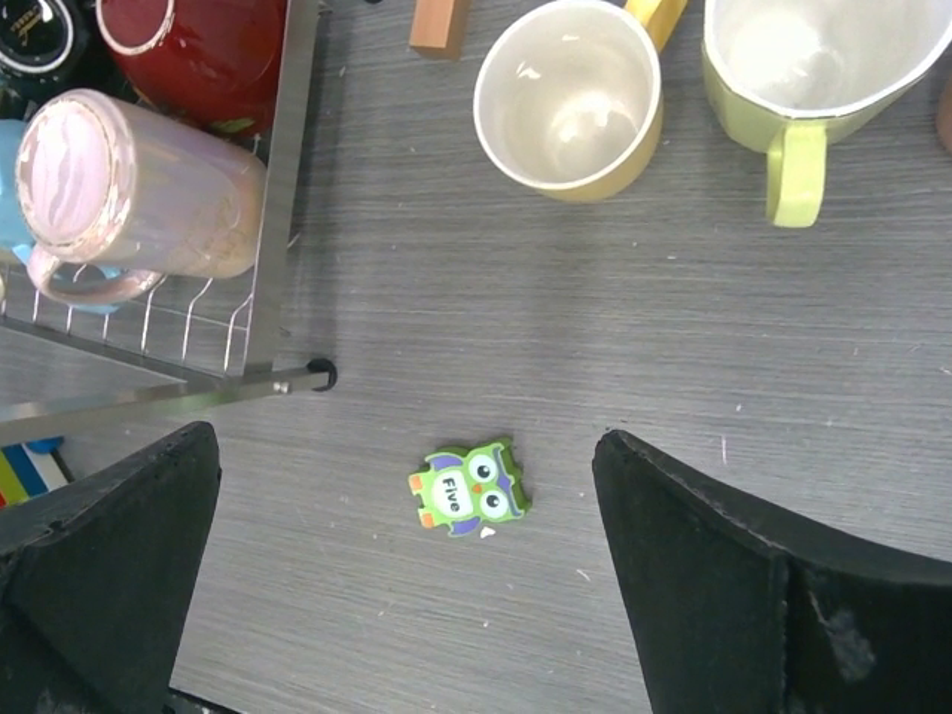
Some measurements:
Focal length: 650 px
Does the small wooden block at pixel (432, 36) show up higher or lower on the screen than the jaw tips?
In the 2D image, the small wooden block at pixel (432, 36) appears higher than the jaw tips.

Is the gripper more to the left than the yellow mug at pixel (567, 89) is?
Yes.

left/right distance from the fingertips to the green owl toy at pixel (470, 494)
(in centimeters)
About 3.7 cm to the right.

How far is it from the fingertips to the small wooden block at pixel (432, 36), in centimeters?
About 31.5 cm from the small wooden block at pixel (432, 36).

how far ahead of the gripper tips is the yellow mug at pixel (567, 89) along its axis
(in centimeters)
26.6 cm along the approach axis.

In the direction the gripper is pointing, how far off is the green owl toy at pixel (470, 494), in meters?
Roughly 0.115 m ahead of the tips.

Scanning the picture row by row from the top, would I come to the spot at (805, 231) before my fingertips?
Yes.

